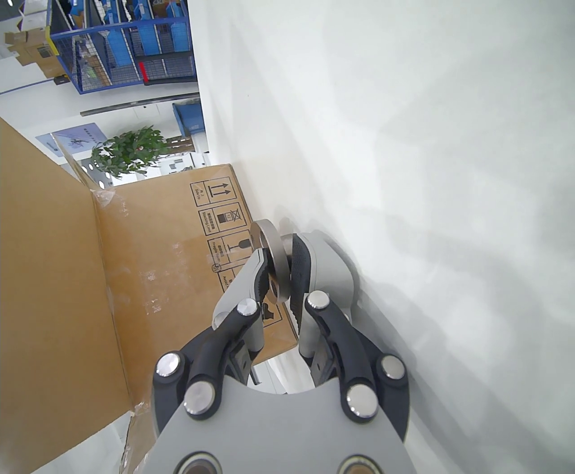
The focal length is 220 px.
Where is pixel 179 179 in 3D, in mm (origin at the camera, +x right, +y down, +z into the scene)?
(-125, -70, 255)

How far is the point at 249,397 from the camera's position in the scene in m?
0.060

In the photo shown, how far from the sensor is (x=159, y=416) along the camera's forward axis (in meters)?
0.061

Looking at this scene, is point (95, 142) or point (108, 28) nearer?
point (108, 28)

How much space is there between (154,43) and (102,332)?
141.20 inches

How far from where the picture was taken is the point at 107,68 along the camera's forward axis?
2.335 meters

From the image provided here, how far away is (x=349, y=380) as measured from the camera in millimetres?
65

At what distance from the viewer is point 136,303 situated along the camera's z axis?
0.209 m

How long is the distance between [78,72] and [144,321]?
3.614m

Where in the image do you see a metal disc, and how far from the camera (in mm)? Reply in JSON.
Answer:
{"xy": [269, 243], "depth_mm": 127}

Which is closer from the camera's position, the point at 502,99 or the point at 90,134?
the point at 502,99

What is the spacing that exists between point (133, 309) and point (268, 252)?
0.551 feet

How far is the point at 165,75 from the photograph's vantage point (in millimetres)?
2769

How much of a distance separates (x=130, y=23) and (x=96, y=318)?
133.90 inches

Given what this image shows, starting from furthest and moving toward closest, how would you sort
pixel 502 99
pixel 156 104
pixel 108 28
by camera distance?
pixel 156 104, pixel 108 28, pixel 502 99

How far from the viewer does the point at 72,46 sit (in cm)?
206.4

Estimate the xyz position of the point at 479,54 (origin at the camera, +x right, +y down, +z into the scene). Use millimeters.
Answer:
(39, -38, 40)

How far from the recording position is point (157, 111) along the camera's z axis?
2.860 m
